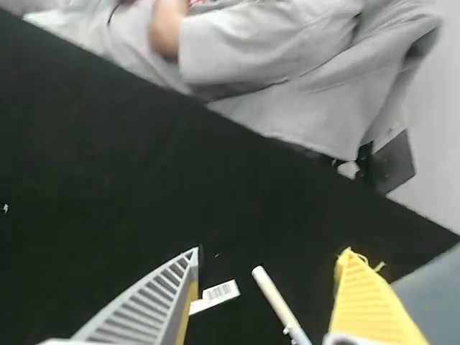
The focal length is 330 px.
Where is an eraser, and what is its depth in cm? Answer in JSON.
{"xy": [213, 294], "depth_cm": 31.8}
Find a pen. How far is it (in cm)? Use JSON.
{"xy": [277, 305], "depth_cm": 33.2}
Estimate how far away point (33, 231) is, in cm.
28.9
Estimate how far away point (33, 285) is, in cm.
26.9
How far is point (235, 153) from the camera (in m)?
0.412
